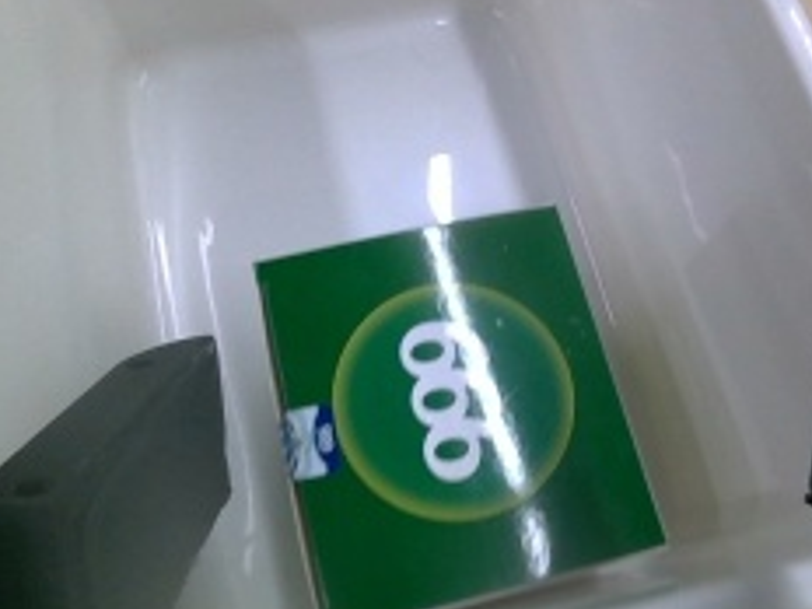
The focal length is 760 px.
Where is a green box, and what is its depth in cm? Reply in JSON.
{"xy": [474, 495], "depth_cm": 16.3}
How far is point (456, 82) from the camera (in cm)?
28.9
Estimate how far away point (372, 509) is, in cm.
16.1
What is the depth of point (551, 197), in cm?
27.4
